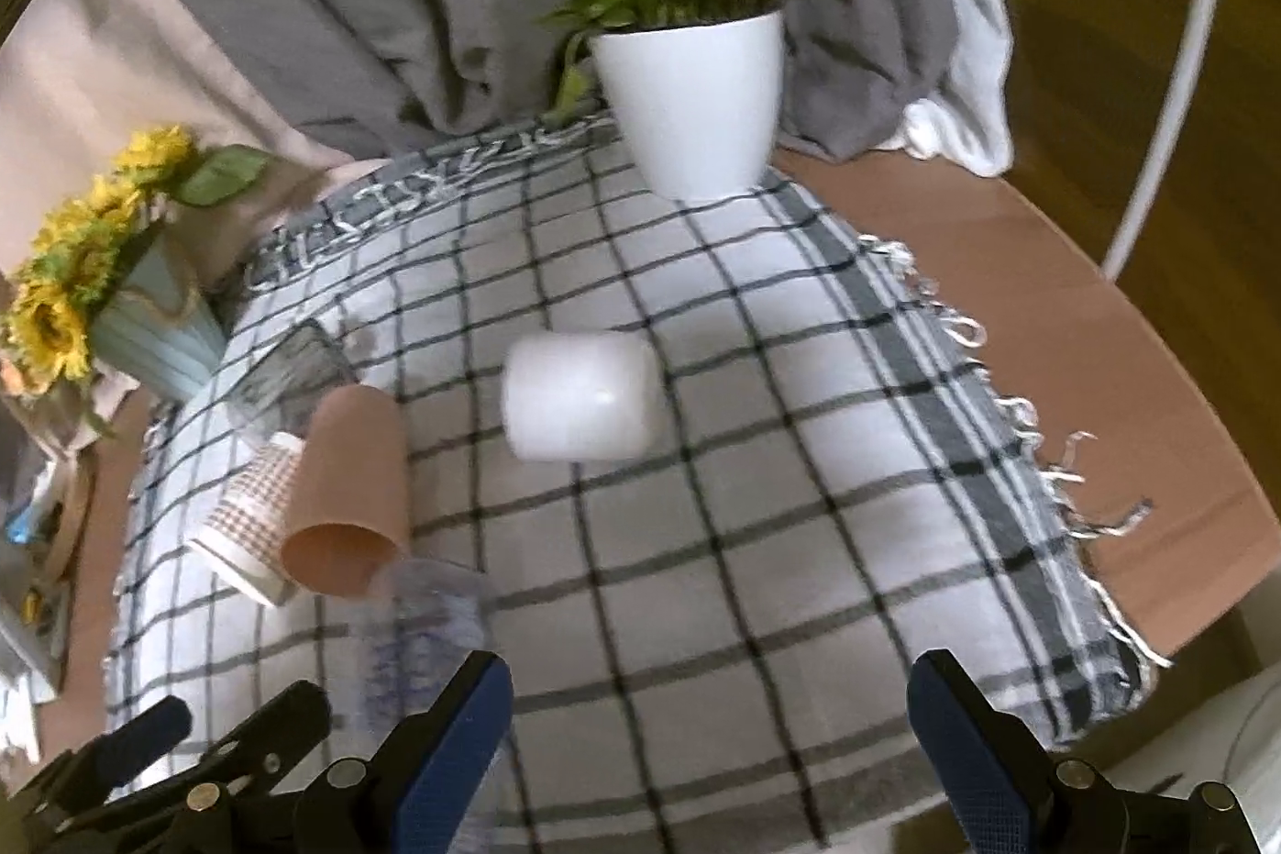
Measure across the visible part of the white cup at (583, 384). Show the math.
Actual span ≈ 6.2 cm
Edges: (583, 333), (583, 461)
Apparent span = 461 − 333 = 128 px
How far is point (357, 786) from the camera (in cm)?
6.5
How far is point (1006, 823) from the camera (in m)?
0.07
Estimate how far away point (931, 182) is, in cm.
40.8
